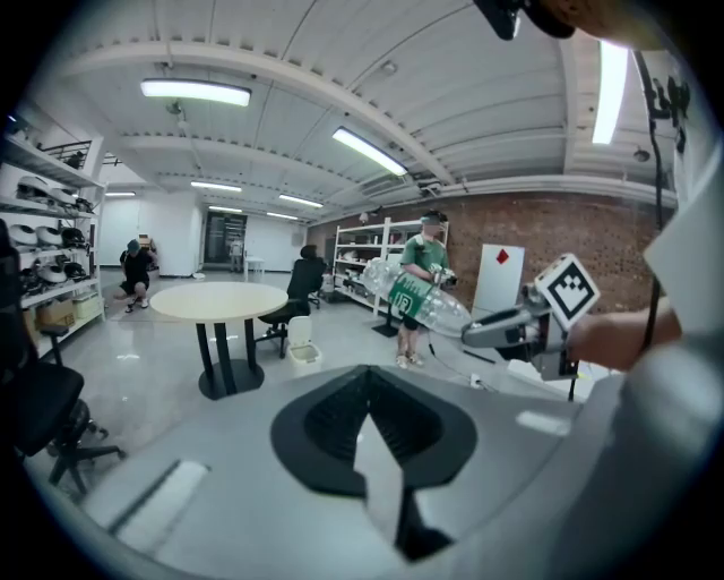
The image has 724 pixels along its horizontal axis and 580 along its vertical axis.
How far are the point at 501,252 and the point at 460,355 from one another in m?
1.400

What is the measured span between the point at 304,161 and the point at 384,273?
3.501 meters

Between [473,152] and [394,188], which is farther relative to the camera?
[394,188]

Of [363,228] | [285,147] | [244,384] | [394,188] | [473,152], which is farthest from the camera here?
[363,228]

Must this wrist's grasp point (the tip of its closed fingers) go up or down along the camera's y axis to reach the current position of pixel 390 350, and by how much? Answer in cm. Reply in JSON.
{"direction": "down", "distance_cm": 74.8}

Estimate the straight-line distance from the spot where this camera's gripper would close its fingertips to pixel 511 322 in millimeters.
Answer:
199

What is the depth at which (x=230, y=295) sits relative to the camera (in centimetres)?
99.8

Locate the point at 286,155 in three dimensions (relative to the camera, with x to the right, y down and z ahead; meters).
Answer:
(-1.346, -2.314, 2.463)

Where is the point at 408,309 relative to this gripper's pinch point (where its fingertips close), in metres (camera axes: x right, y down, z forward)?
(0.064, -0.015, 0.144)

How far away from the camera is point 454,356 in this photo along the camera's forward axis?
6.340ft

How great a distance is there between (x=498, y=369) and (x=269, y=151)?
4.704 meters

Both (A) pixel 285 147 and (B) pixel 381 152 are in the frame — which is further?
(A) pixel 285 147

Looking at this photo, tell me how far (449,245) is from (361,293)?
2280 mm

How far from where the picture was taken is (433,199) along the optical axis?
9.672 ft

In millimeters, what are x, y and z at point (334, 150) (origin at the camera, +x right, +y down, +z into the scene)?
(-450, -2187, 2313)

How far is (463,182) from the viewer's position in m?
2.132

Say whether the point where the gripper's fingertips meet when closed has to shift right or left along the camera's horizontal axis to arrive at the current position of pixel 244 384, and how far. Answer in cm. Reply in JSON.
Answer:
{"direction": "left", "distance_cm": 92.3}

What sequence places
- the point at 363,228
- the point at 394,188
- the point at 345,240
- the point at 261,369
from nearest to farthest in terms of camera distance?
the point at 261,369 → the point at 394,188 → the point at 363,228 → the point at 345,240

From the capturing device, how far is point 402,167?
79.19 inches

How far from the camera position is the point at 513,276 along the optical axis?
1572mm

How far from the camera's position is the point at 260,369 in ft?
4.184

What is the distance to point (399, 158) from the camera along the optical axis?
231.9cm

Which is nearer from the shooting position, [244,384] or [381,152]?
[244,384]

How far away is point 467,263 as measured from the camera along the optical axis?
2.542 meters

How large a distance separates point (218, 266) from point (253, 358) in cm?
557.8

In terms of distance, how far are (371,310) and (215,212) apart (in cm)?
603.1

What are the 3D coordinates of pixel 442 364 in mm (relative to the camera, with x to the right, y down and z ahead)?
(925, 909, 1736)
